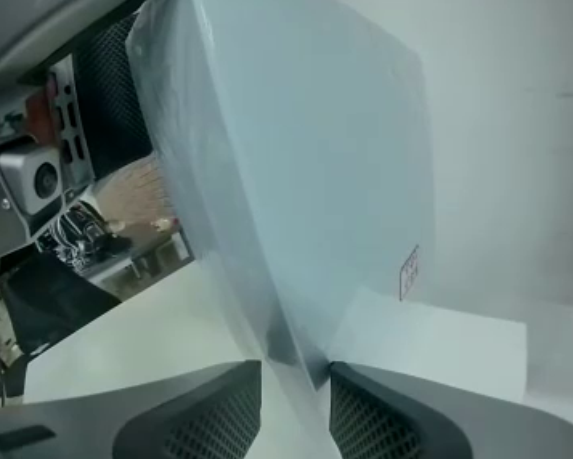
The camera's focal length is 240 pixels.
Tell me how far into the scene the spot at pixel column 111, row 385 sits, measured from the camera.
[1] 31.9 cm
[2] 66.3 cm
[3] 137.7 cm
1
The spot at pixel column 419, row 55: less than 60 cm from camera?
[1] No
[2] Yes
2
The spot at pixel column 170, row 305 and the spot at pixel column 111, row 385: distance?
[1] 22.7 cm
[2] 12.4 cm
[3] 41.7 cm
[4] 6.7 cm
1
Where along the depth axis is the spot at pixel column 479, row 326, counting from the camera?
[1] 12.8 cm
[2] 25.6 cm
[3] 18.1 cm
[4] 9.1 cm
2
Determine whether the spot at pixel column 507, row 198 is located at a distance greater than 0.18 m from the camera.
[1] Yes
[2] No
1
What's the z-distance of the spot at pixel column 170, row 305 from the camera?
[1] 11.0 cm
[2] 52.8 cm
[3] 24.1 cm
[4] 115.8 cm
2
